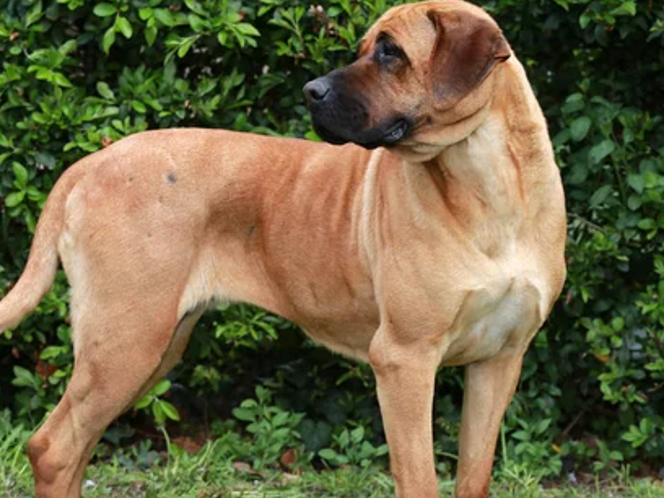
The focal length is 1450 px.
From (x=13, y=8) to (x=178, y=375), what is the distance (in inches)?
66.3

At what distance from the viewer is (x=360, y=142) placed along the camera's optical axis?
409 cm

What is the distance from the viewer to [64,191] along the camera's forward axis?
4803mm

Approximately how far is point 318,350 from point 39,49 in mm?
1698

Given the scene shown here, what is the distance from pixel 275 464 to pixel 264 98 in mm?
1555

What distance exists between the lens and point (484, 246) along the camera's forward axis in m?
4.27

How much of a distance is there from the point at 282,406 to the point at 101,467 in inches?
33.6

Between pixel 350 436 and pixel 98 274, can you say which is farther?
pixel 350 436

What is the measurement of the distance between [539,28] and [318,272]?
1.75 meters

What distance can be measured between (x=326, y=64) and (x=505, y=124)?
1657mm

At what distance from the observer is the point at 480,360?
4617 millimetres

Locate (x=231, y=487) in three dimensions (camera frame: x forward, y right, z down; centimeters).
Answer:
(575, -40, 95)

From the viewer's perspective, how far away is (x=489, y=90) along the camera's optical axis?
4204mm

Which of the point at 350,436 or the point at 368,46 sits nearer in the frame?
the point at 368,46

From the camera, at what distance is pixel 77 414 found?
15.4 ft

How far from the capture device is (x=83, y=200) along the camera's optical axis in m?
4.71

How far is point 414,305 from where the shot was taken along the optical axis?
4.29 metres

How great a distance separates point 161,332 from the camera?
15.3 feet

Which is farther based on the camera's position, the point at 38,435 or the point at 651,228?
the point at 651,228

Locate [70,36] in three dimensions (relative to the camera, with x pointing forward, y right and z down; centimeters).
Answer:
(599, -107, -87)

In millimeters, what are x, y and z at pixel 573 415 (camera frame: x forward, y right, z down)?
(6241, 1037, 716)
